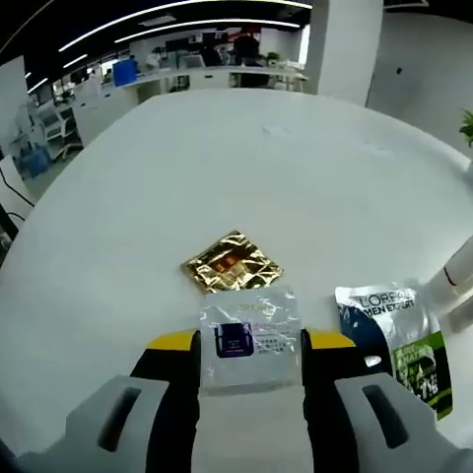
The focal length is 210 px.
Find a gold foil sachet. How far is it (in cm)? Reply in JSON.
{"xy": [234, 265], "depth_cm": 17.7}
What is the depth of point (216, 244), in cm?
19.2
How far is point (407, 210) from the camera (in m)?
0.241
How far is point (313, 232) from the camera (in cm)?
20.5
